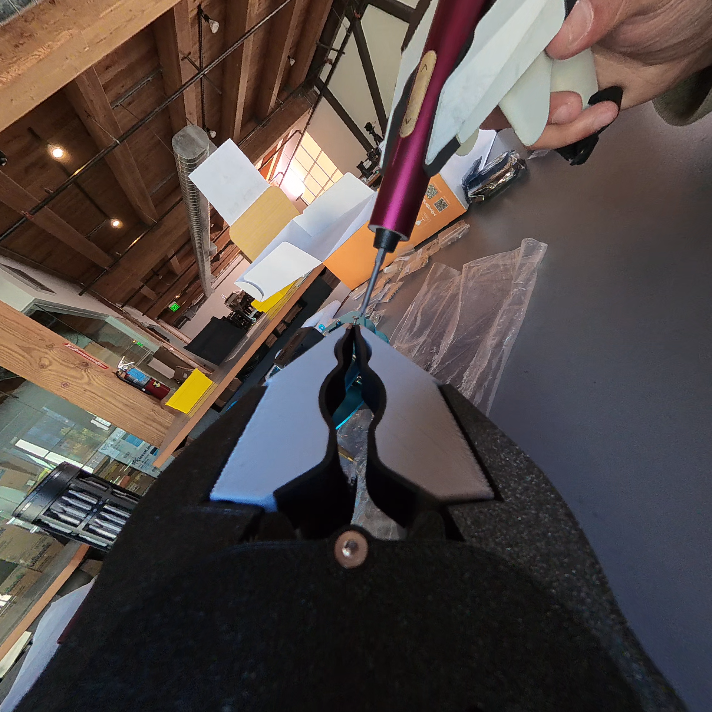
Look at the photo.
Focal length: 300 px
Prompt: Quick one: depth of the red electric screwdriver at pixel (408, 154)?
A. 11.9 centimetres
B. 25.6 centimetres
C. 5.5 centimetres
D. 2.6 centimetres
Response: A.

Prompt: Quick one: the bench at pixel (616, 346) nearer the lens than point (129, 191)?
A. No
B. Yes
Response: B.

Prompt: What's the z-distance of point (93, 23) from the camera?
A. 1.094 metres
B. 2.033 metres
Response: B.

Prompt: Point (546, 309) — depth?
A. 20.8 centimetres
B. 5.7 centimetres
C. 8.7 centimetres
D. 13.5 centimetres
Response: A.

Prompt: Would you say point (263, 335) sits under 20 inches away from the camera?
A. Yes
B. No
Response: B.

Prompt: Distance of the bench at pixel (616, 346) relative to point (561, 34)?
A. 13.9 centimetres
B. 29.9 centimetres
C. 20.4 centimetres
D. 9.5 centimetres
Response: A.

